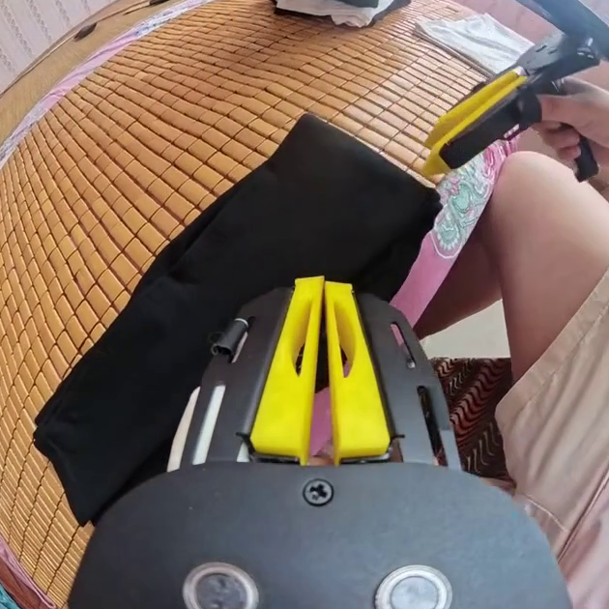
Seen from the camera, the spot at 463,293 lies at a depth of 53.1 centimetres.
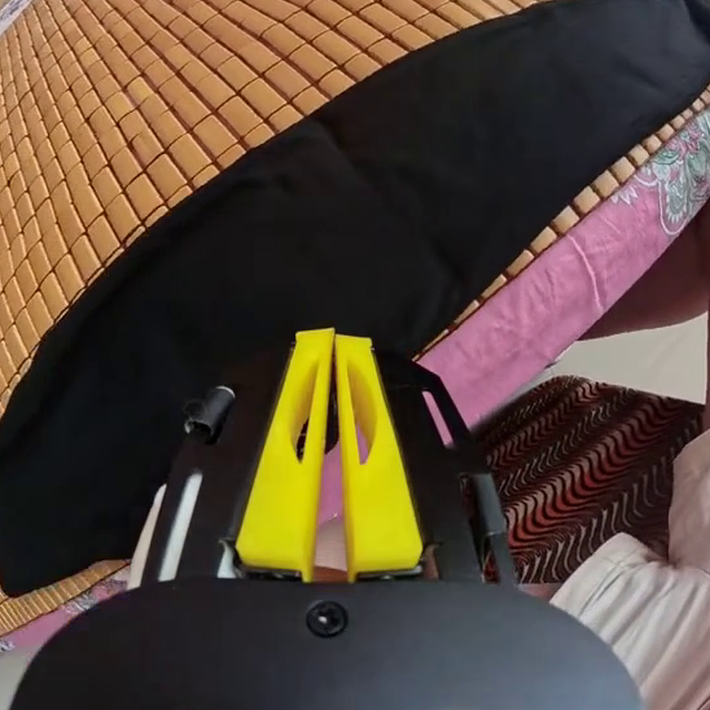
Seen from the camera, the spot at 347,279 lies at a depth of 25.5 centimetres.
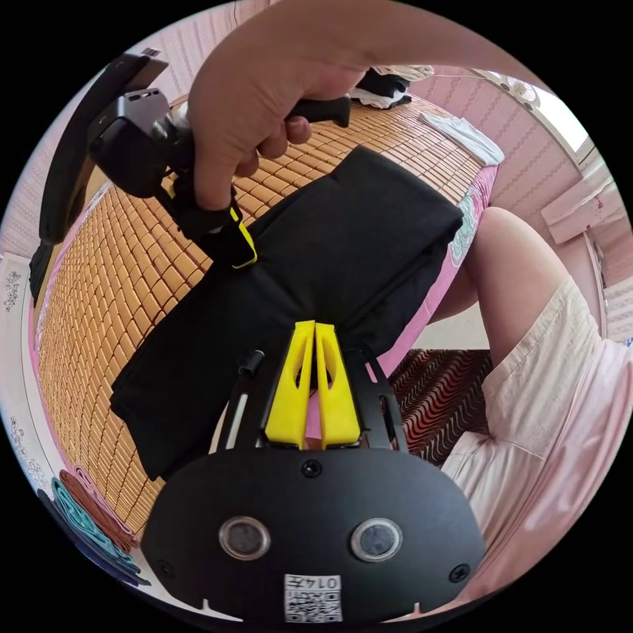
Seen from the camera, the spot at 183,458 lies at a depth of 16.8 centimetres.
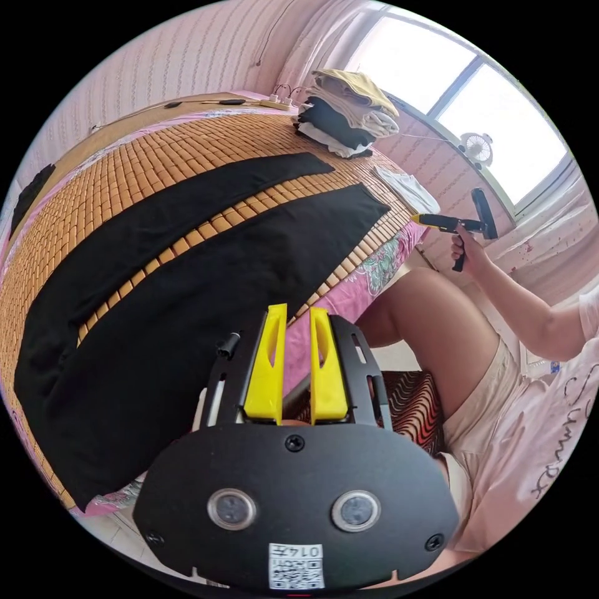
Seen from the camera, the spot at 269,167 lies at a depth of 37.6 centimetres.
